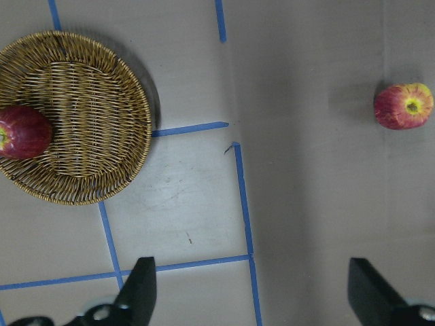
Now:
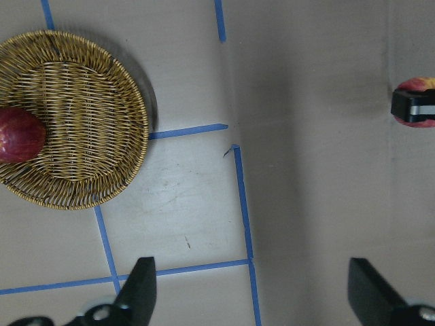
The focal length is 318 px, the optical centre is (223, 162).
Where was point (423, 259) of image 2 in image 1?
[421, 255]
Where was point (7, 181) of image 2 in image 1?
[14, 177]
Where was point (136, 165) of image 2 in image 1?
[140, 161]
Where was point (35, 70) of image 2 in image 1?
[42, 69]
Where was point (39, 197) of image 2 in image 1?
[45, 193]
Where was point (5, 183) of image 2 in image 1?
[12, 178]
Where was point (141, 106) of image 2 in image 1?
[144, 104]
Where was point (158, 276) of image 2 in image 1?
[160, 273]
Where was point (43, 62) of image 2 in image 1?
[50, 62]
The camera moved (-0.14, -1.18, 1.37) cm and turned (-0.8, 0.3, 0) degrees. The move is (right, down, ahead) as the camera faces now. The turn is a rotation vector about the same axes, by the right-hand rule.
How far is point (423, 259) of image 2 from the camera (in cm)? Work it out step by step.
Same point in image 1: (421, 255)
Lens distortion: small
Without the rotation = (421, 255) rotated by (0.8, -0.3, 0) degrees = (418, 250)
Disparity in y = 250 - 259 = -9 px, too small to triangulate
Estimated depth ~ 56.0 cm
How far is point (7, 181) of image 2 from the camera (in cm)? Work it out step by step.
Same point in image 1: (14, 177)
Lens distortion: small
Without the rotation = (14, 177) rotated by (0.8, -0.3, 0) degrees = (12, 173)
Disparity in y = 173 - 181 = -8 px, too small to triangulate
Estimated depth ~ 46.8 cm
